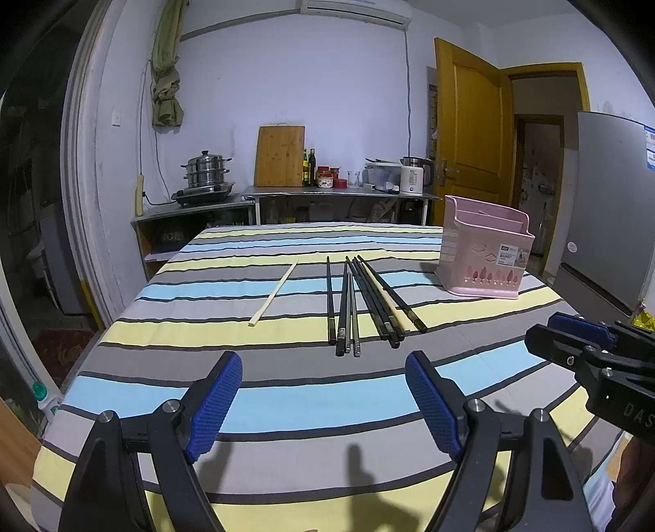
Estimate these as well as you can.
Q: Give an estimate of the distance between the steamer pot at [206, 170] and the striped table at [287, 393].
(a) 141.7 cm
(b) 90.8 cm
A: (a)
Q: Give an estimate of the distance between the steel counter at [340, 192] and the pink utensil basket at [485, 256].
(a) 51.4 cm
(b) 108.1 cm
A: (b)
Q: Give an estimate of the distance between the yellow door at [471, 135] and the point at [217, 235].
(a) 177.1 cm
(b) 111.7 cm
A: (a)
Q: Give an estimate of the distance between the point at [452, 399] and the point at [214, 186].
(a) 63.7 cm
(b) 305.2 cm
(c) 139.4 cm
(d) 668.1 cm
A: (c)
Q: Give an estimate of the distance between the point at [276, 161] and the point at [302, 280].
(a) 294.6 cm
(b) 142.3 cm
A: (b)
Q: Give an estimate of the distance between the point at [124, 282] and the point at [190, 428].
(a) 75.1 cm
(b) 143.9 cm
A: (b)
